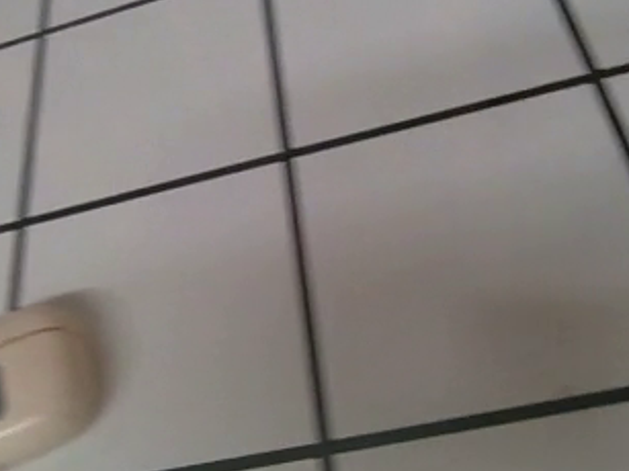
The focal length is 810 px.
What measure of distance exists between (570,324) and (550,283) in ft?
0.043

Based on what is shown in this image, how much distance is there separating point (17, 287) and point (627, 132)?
7.91 inches

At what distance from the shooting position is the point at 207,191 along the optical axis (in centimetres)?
27.2

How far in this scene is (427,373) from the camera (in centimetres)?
22.1

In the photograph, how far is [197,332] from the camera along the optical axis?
24.4cm

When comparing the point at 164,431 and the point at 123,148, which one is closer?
the point at 164,431

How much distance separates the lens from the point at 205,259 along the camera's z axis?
0.844 ft

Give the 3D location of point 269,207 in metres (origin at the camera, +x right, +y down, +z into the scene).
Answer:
(-0.015, -0.009, 0.262)

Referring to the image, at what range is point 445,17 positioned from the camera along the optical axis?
11.26 inches

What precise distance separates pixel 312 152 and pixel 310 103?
0.81 inches

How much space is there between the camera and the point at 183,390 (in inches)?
9.26

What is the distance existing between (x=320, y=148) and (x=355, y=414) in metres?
0.093

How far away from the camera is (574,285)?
8.83 inches

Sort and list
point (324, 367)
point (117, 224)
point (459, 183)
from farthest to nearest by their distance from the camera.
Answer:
point (117, 224), point (459, 183), point (324, 367)

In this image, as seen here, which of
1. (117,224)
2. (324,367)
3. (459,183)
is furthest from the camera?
(117,224)

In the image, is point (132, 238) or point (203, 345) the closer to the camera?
point (203, 345)

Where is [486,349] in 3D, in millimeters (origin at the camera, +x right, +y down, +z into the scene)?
(45, 30, 221)

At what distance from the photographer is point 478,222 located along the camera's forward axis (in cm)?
24.1

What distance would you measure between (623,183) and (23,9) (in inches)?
10.30

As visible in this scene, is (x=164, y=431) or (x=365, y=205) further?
(x=365, y=205)

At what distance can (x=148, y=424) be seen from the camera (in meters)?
0.232

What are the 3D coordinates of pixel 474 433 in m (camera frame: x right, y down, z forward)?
(0.040, 0.050, 0.210)

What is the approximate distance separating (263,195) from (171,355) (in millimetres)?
60
